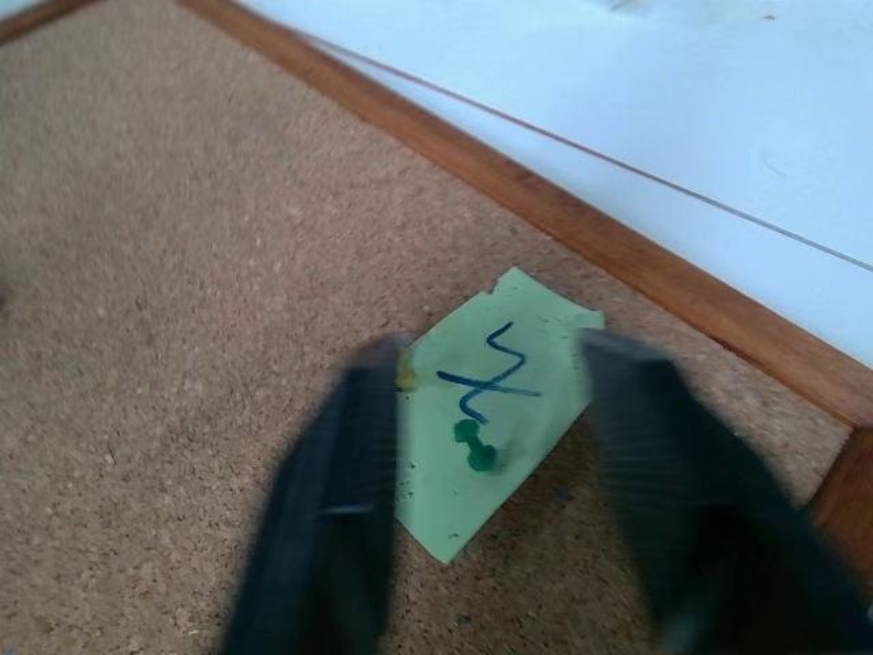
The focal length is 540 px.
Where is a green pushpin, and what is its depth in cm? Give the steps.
Location: (472, 448)
Endpoints: (462, 421), (490, 471)
Size in pixels = √((490 − 462)² + (471 − 421)²) = 57 px
True size ≈ 1.5 cm
Depth = focal length × true size / size in pixels = 540 × 1.5 / 57 = 14.2 cm
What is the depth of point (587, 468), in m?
0.13
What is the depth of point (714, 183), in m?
0.19
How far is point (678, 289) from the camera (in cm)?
15.8
